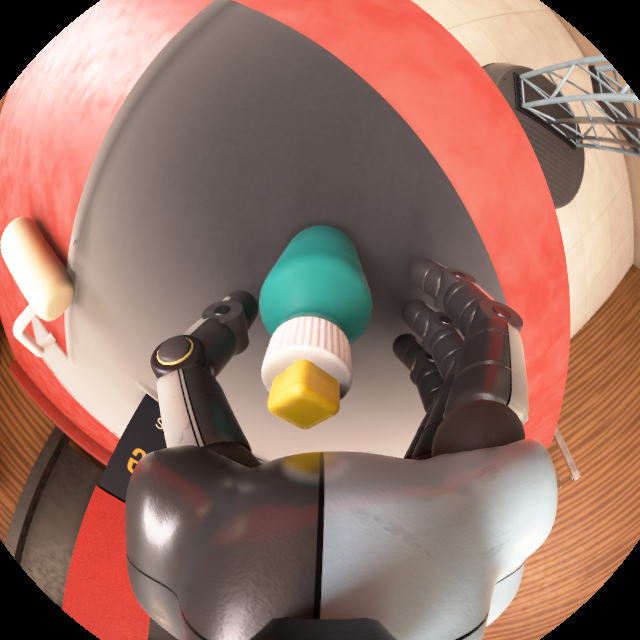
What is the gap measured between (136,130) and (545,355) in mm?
531

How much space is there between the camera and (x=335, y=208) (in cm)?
14.8

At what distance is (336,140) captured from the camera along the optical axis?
12.2 centimetres

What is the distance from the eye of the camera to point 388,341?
209mm

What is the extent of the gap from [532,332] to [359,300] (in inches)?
10.46

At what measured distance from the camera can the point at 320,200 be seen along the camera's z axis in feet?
0.478

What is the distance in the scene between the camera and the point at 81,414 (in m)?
0.434

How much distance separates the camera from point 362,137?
0.392 ft

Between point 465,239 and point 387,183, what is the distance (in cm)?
7.7

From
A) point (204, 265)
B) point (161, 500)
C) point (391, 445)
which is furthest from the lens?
point (391, 445)

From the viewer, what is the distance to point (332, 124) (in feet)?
0.378

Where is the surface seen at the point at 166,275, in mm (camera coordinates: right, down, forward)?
(-139, -40, 178)

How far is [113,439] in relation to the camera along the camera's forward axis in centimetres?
48.4

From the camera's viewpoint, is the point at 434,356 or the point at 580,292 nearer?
the point at 434,356

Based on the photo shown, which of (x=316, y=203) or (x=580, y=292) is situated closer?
(x=316, y=203)

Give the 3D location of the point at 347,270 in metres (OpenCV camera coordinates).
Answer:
(0.011, -0.020, 0.091)

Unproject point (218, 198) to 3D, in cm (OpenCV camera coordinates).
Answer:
(-7.4, -8.9, 14.4)

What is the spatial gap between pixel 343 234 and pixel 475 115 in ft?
0.481

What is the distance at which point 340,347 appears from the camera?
6.8 cm

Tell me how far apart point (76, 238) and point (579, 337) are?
2571 mm

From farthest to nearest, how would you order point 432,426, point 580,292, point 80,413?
point 580,292, point 80,413, point 432,426

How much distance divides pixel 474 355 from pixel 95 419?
85.0 centimetres

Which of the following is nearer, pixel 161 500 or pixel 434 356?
pixel 161 500
